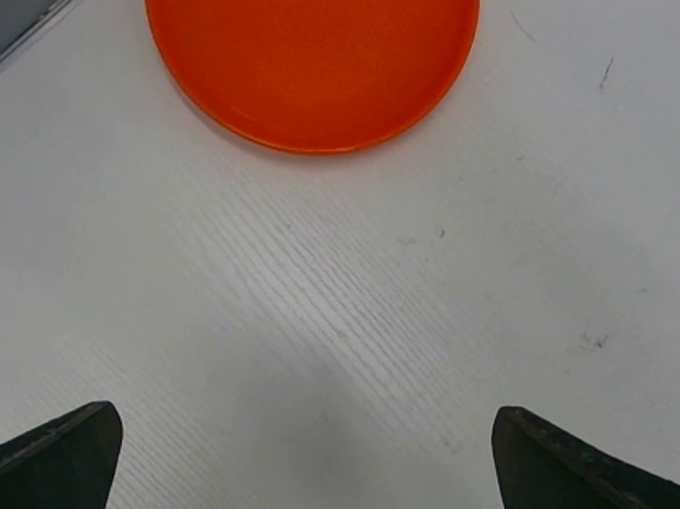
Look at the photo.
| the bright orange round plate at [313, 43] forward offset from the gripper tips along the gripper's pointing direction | 8.4 inches |
